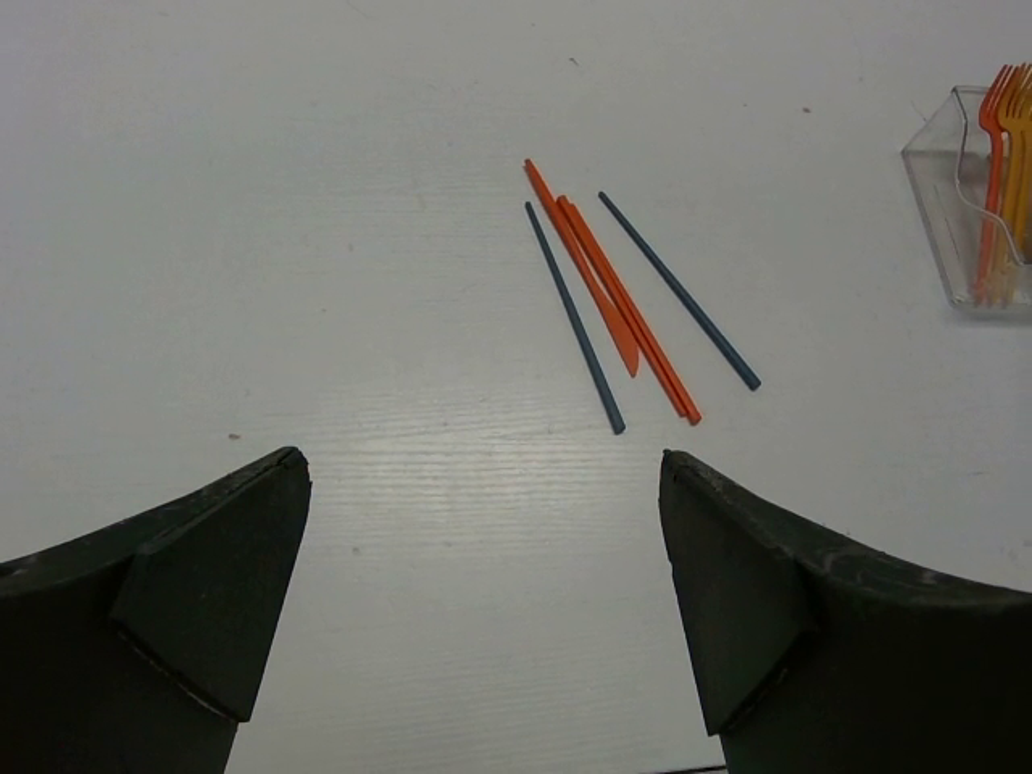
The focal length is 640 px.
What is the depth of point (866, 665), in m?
0.063
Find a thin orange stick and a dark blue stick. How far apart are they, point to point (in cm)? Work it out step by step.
Thin orange stick: at (668, 378), depth ≈ 43.2 cm
Dark blue stick: at (560, 286), depth ≈ 45.1 cm
Gap in the image plane ≈ 9.8 cm
Depth gap = 45.1 - 43.2 = 1.9 cm
Straight-line distance = sqrt(gap in the image plane^2 + depth gap^2) = sqrt(9.8^2 + 1.9^2) = 10.0 cm
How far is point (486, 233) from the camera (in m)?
0.463
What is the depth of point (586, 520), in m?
0.396
